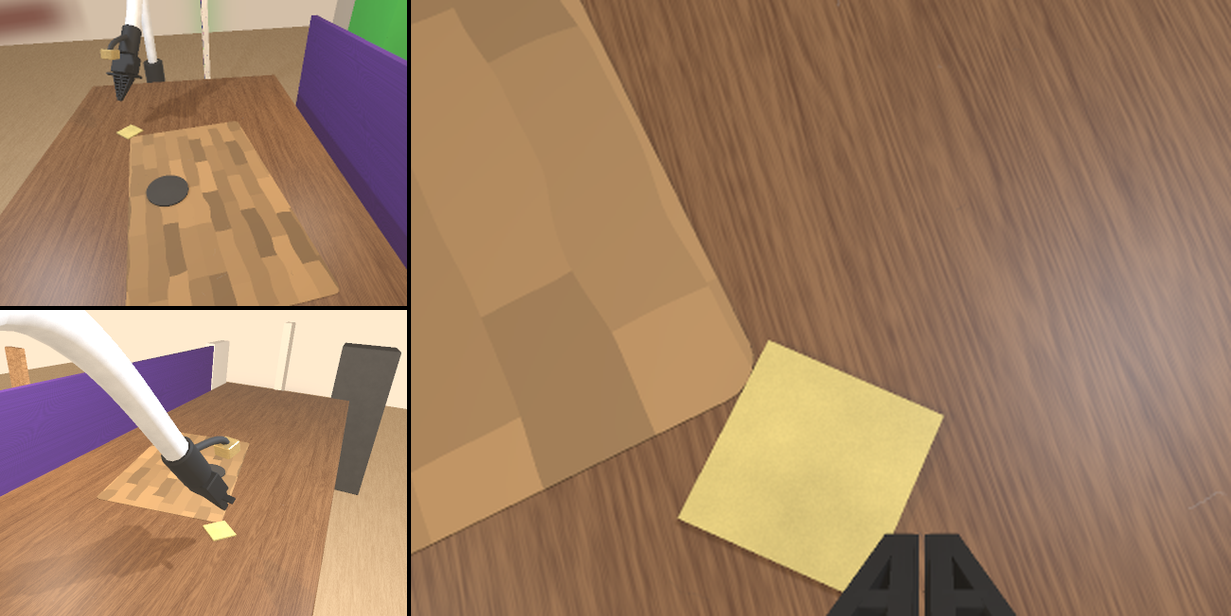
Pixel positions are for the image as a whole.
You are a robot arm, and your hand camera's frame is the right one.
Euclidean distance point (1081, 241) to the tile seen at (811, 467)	10.8 cm
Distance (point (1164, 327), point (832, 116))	12.5 cm
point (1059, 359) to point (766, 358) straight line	8.7 cm
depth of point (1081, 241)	21.9 cm
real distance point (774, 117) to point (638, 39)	5.3 cm
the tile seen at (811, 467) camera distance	19.9 cm
